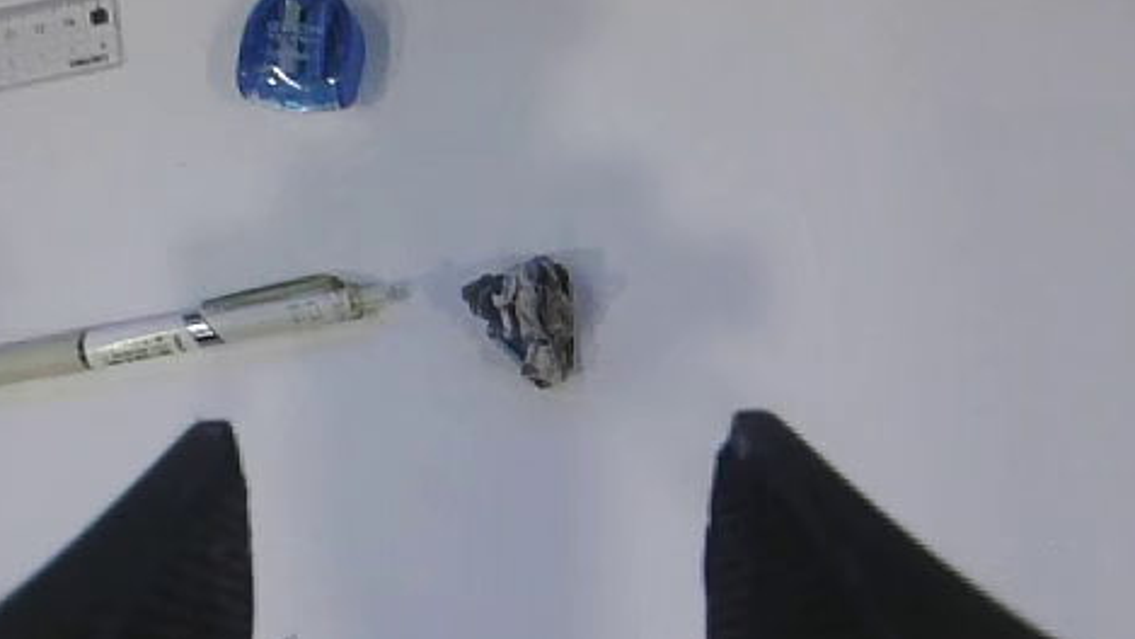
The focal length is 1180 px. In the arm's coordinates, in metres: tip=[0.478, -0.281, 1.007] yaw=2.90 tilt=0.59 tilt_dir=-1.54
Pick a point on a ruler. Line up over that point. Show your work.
Ruler: at (54, 39)
Spot straight below the gripper: (593, 399)
Offset right in the image ~ -0.176 m
Offset up in the image ~ 0.118 m
Image right, in the arm's axes = (cos(yaw), sin(yaw)) = (cos(2.90), sin(2.90)) = (-0.971, 0.239)
Image up, in the arm's axes = (-sin(yaw), cos(yaw)) = (-0.239, -0.971)
Move = offset right * image right + offset up * image up = -0.176 * (-0.971, 0.239) + 0.118 * (-0.239, -0.971) = (0.143, -0.157) m
New position = tip + move = (0.478, -0.281) + (0.143, -0.157) = (0.621, -0.438) m
Distance to move = sqrt(0.143**2 + (-0.157)**2) = 0.212 m
Lined up to begin with (within 0.02 m)? 0.212 >= 0.02, so no
